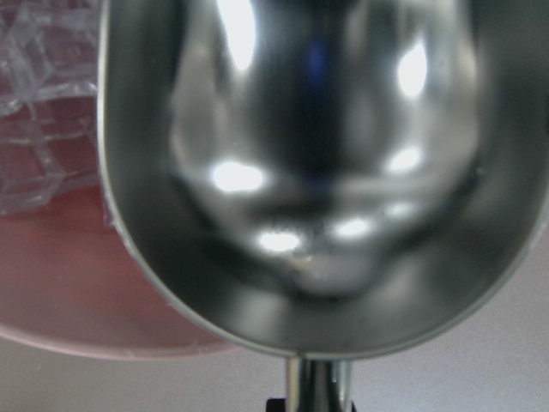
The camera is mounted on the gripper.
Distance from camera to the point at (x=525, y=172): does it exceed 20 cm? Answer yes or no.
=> no
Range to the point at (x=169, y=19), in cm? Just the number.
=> 9.7
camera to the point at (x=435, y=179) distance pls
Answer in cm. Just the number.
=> 10.7
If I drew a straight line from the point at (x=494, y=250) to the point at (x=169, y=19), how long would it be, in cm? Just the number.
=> 9.8
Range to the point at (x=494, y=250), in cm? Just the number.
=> 9.8
